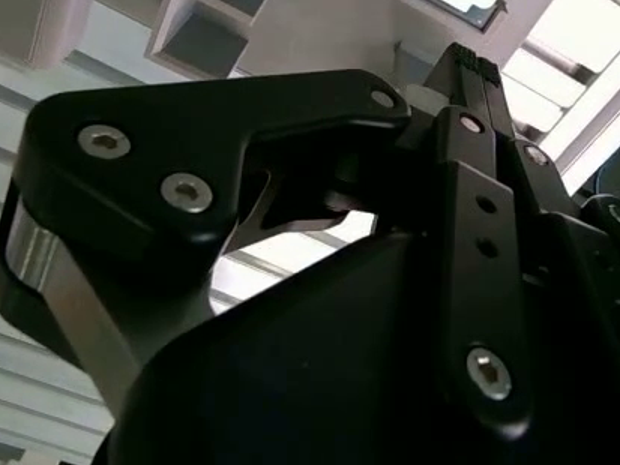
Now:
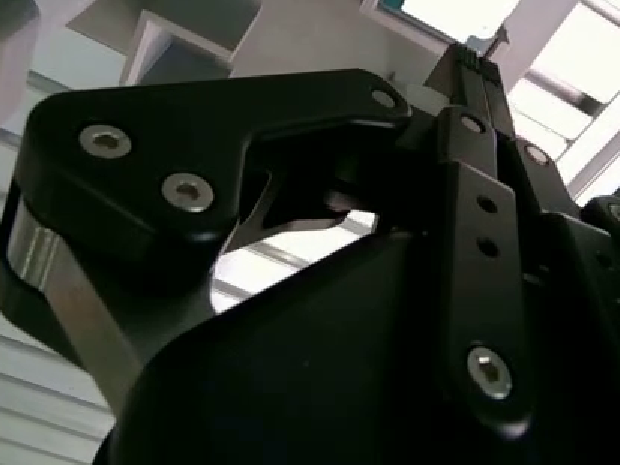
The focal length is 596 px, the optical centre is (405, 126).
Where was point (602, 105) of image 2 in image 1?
[595, 75]
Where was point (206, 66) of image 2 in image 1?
[226, 35]
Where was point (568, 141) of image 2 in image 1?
[562, 110]
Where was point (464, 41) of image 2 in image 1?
[466, 11]
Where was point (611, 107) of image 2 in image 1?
[603, 76]
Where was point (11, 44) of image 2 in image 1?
out of view
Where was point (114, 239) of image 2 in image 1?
on the gripper
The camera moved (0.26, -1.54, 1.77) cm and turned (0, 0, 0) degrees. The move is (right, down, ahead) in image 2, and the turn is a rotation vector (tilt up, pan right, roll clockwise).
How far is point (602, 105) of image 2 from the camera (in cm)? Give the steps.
Same point in image 1: (595, 75)
Lens distortion: small
With the camera's turn undone = (595, 75) rotated by (0, 0, 0) degrees = (595, 75)
Shift in y = 75 - 105 = -30 px
Pixels from centre = 75 - 126 = -51 px
Depth = (focal length * move down - pixels from centre * move ahead) / shift = (596 * (-1.54) - (-51) * 1.77) / (-30) = (-917.84 - (-90.27)) / (-30) = -827.57 / (-30) = 27.6 cm
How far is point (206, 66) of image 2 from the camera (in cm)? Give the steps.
Same point in image 1: (226, 35)
Lens distortion: small
With the camera's turn undone = (226, 35) rotated by (0, 0, 0) degrees = (226, 35)
Shift in y = 35 - 66 = -31 px
Pixels from centre = 35 - 126 = -91 px
Depth = (focal length * move down - pixels from centre * move ahead) / shift = (596 * (-1.54) - (-91) * 1.77) / (-31) = (-917.84 - (-161.07)) / (-31) = -756.77 / (-31) = 24.4 cm
